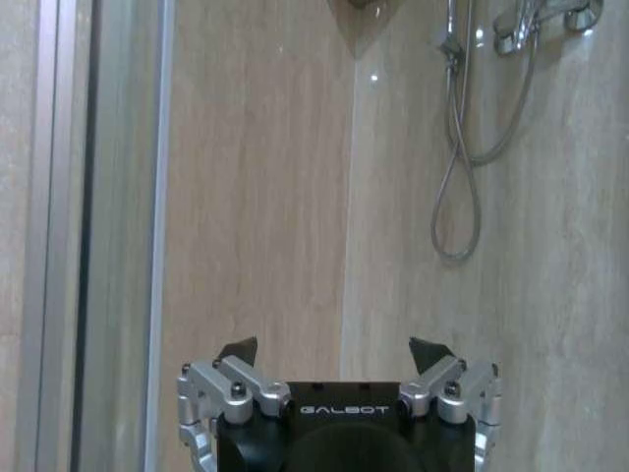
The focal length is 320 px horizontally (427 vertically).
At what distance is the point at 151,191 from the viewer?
692 mm

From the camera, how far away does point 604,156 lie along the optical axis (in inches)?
25.84

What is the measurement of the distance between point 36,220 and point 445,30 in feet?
3.039

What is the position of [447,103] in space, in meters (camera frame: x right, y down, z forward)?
(0.364, -0.291, 0.885)

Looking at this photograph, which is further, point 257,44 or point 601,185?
point 257,44

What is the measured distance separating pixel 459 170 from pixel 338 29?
0.548m

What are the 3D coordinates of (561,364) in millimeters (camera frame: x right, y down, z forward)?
(529, 195, 685)

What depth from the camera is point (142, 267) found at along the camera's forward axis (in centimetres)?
68.4

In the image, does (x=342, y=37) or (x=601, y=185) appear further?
(x=342, y=37)

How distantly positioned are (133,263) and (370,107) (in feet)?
2.630

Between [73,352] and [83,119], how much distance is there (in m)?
0.326

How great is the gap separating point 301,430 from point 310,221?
896mm

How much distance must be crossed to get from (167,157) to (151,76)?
0.432ft

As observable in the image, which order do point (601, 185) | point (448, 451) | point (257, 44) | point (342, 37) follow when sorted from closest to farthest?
point (448, 451) → point (601, 185) → point (257, 44) → point (342, 37)

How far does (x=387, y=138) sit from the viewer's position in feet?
3.386

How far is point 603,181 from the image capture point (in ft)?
2.150

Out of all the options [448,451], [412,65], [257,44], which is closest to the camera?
[448,451]

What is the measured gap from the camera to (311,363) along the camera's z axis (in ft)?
3.423

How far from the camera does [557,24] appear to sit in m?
0.724

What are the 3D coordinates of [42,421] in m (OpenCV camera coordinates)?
(-0.480, 0.233, 0.559)

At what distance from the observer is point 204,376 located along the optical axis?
146 mm

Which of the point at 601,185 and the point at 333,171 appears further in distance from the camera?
the point at 333,171

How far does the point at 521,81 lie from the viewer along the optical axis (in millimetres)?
770
